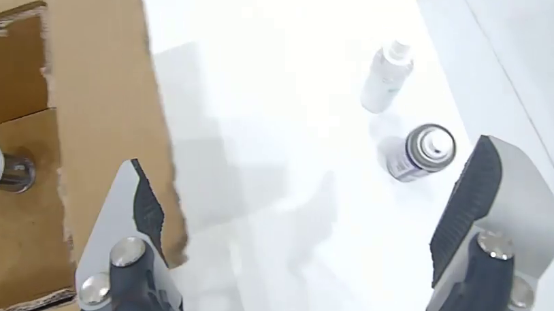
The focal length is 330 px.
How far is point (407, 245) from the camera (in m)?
0.355
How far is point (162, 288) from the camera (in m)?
0.075
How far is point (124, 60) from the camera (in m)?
0.194
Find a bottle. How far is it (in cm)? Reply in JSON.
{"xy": [388, 75], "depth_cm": 31.4}
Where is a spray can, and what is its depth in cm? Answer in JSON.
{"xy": [421, 152], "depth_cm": 28.8}
